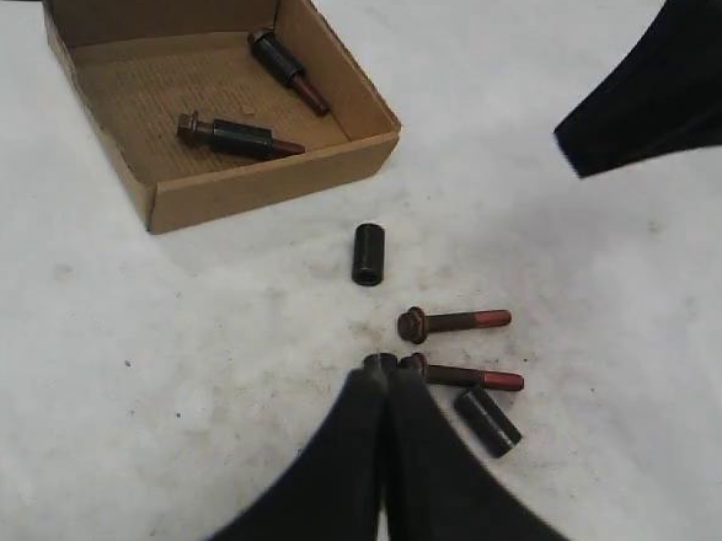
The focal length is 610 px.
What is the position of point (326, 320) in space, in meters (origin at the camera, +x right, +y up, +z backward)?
(-0.018, -0.026, -0.323)

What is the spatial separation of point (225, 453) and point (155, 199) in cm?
12.1

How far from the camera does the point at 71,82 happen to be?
0.337 m

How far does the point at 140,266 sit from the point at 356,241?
0.116 meters

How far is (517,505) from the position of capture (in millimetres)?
75

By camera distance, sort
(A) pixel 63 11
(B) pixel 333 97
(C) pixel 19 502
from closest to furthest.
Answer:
1. (C) pixel 19 502
2. (A) pixel 63 11
3. (B) pixel 333 97

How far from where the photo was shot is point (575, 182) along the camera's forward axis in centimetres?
46.6

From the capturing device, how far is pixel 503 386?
1.078 ft

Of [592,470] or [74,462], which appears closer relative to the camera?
[74,462]

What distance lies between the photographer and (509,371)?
1.132ft

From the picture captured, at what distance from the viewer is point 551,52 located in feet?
1.859

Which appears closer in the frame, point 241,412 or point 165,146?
point 241,412

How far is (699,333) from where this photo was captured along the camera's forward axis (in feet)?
1.364

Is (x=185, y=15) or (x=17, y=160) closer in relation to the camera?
(x=17, y=160)

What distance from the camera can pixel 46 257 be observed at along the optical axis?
290mm

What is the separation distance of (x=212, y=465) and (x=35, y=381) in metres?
0.081

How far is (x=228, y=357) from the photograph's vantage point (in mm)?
294

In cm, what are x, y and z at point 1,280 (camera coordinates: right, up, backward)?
(-16.0, -0.4, -27.8)

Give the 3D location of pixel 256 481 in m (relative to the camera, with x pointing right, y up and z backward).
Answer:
(-0.045, -0.091, -0.268)

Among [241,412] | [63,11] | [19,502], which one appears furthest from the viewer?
[63,11]

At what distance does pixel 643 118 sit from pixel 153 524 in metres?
0.246

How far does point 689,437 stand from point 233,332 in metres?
0.272

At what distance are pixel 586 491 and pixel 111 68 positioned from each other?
35.8 centimetres
